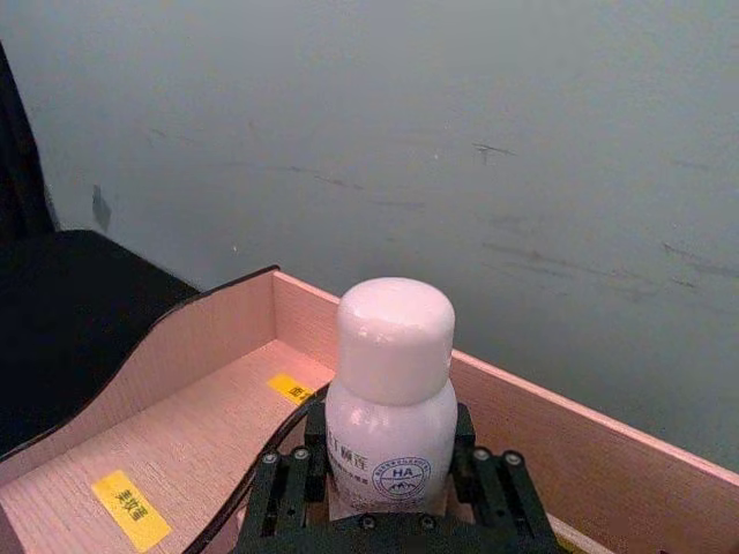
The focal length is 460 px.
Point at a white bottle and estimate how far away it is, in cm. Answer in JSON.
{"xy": [390, 401], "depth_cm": 12.4}
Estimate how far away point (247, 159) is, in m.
0.42
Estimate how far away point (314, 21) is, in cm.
32.1
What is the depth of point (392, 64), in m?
0.29
